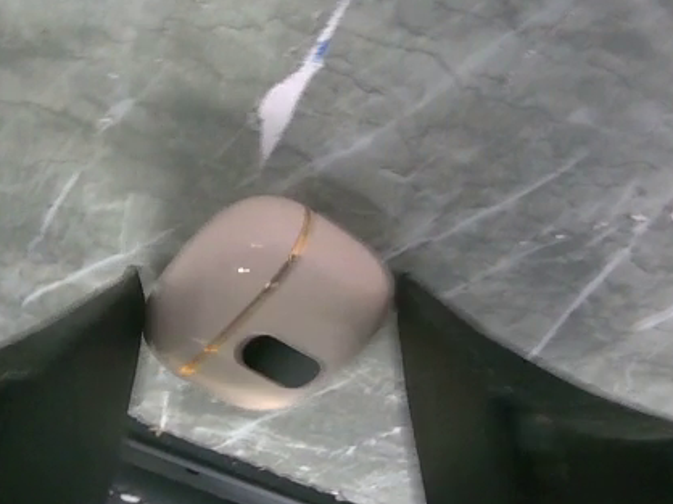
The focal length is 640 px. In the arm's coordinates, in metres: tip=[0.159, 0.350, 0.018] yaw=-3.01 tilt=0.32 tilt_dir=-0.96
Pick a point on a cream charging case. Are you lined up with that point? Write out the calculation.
Cream charging case: at (272, 297)
Going straight down, the gripper lands at: (267, 291)
Error right in the picture ≈ 0.006 m
Error up in the picture ≈ 0.016 m
Picture right, in the arm's axes = (cos(yaw), sin(yaw)) = (cos(-3.01), sin(-3.01)) = (-0.991, -0.131)
Picture up, in the arm's axes = (-sin(yaw), cos(yaw)) = (0.131, -0.991)
Move = error right × picture right + error up × picture up = 0.006 × (-0.991, -0.131) + 0.016 × (0.131, -0.991) = (-0.004, -0.017) m
Target = tip + move = (0.159, 0.350) + (-0.004, -0.017) = (0.155, 0.333) m
Length of the move = √((-0.004)² + (-0.017)²) = 0.017 m
Lined up (within 0.02 m)? 0.017 < 0.02, so yes
